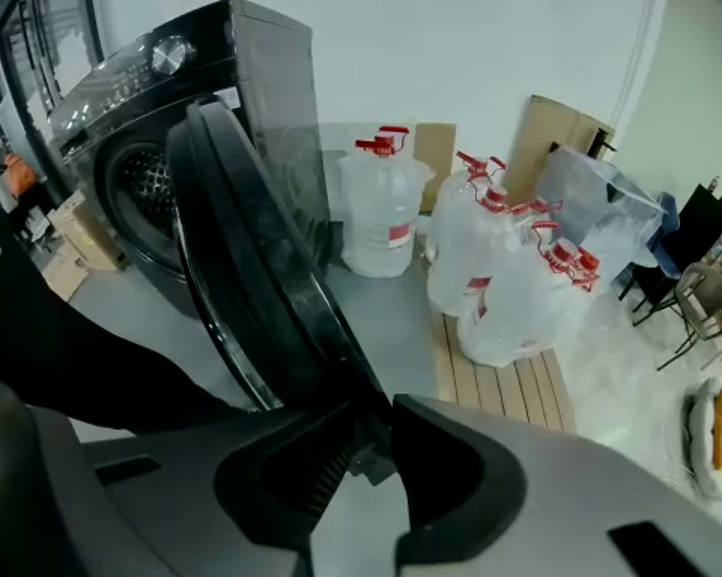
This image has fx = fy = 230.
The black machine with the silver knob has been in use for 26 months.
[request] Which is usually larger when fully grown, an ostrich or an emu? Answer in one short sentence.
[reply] A fully grown ostrich is usually larger than an emu.
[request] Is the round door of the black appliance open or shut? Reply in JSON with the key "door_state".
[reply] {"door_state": "open"}
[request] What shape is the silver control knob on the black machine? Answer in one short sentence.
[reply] The silver knob is round.
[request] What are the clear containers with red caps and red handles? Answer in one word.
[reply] Bottles
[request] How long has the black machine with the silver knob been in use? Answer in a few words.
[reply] 26 months
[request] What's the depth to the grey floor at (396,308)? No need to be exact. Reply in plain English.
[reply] From the viewpoint of this photo, the grey floor at (396,308) is 83 cm away.
